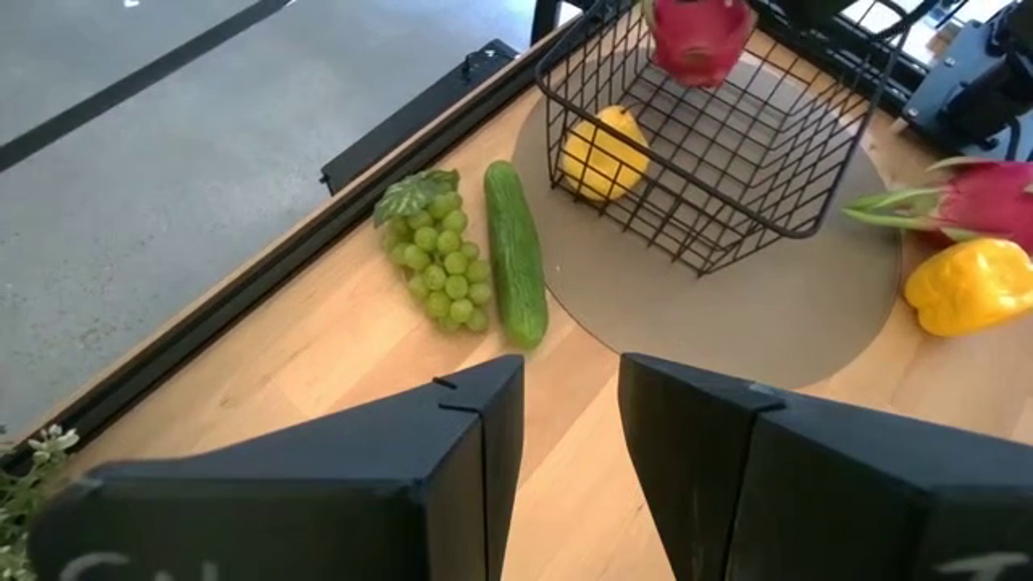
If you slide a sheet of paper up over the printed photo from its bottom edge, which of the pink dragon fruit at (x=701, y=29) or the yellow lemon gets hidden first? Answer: the yellow lemon
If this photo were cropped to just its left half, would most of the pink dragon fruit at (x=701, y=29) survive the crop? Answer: no
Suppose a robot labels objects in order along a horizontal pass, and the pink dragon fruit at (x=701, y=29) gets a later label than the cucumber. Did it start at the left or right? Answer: left
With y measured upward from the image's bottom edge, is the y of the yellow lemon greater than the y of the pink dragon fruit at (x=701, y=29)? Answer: no
